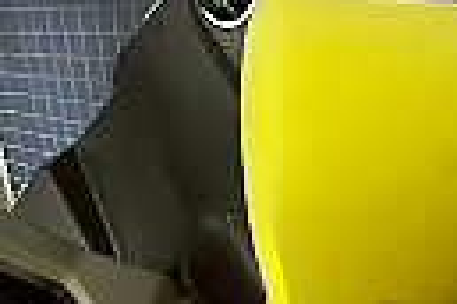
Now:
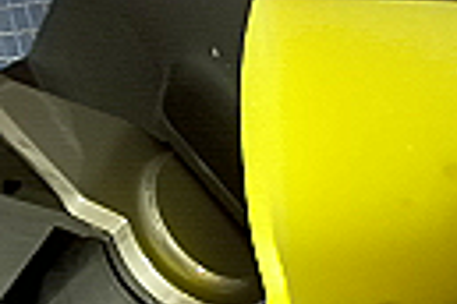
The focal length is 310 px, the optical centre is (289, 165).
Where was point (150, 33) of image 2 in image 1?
[181, 188]
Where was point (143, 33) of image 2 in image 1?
[176, 185]
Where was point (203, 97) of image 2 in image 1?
[218, 253]
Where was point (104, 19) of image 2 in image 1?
[144, 147]
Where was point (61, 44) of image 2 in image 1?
[106, 148]
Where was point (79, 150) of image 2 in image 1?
out of view
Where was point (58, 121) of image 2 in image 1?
[115, 287]
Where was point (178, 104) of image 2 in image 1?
[199, 264]
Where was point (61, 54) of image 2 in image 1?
[106, 157]
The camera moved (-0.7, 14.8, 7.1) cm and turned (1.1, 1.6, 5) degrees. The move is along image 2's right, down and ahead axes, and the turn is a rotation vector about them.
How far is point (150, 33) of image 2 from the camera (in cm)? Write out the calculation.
Same point in image 1: (181, 188)
Lens distortion: small
With the camera's turn undone = (181, 188) rotated by (-1.1, -1.6, -5) degrees = (174, 204)
Parallax in y = 204 - 33 = 171 px
Pixels from centre = 204 - 165 = 39 px
Depth = (focal length * move down - pixels from centre * move ahead) / parallax = (310 * 14.8 - 39 * 7.1) / 171 = (4588 - 276.9) / 171 = 4311.1 / 171 = 25.2 cm
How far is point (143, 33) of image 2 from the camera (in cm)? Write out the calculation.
Same point in image 1: (176, 185)
Lens distortion: small
With the camera's turn undone = (176, 185) rotated by (-1.1, -1.6, -5) degrees = (168, 202)
Parallax in y = 202 - 33 = 169 px
Pixels from centre = 202 - 165 = 37 px
Depth = (focal length * move down - pixels from centre * move ahead) / parallax = (310 * 14.8 - 37 * 7.1) / 169 = (4588 - 262.7) / 169 = 4325.3 / 169 = 25.6 cm
